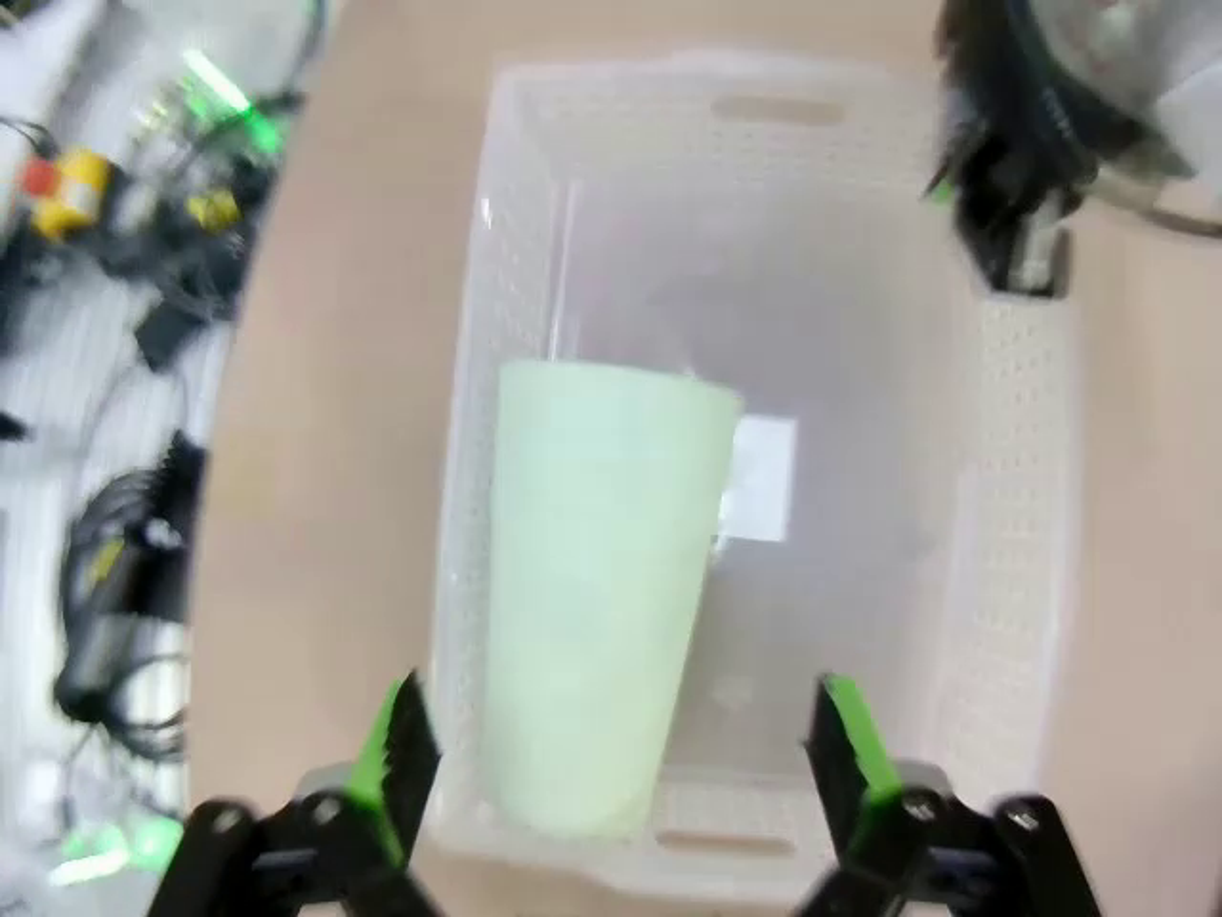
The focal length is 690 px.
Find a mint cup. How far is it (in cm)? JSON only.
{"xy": [613, 453], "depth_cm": 19.2}
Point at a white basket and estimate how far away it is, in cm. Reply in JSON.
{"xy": [715, 218], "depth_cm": 31.2}
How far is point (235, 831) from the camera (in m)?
0.080
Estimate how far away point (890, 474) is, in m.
0.287
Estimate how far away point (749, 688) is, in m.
0.282
